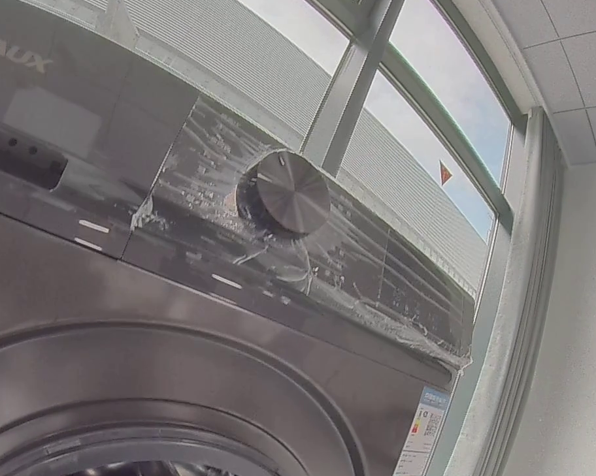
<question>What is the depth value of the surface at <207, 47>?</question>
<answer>~107.4 centimetres.</answer>
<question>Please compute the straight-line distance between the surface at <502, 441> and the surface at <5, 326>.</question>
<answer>~233.3 centimetres.</answer>
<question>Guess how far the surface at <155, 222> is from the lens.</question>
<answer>~18.4 centimetres.</answer>
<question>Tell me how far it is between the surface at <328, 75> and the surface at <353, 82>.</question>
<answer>~18.2 centimetres.</answer>
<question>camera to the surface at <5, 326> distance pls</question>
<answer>~14.0 centimetres.</answer>
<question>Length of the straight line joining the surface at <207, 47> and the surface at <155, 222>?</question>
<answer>~110.5 centimetres.</answer>
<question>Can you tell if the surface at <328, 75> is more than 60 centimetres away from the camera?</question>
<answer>Yes.</answer>
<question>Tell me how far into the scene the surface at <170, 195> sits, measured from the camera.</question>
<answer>~18.6 centimetres.</answer>
